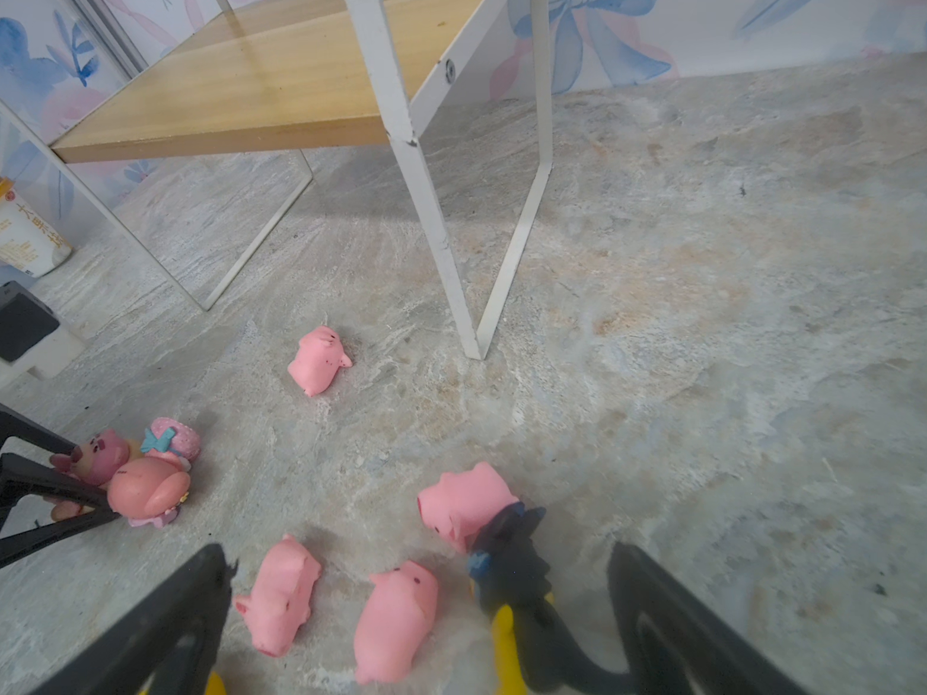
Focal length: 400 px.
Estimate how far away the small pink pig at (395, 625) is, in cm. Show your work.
True size ≈ 3.1 cm
Edges: (361, 616), (427, 634)
Size in pixels = √((427 - 361)² + (634 - 616)²) = 68 px
Depth = focal length · true size / size in pixels = 400 · 3.1 / 68 = 18.2 cm
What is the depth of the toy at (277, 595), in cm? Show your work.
True size ≈ 3.3 cm
Edges: (256, 579), (308, 618)
Size in pixels = √((308 - 256)² + (618 - 579)²) = 65 px
Depth = focal length · true size / size in pixels = 400 · 3.3 / 65 = 20.3 cm
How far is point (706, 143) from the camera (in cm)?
32.4
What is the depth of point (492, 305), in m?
0.292
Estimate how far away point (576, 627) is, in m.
0.176
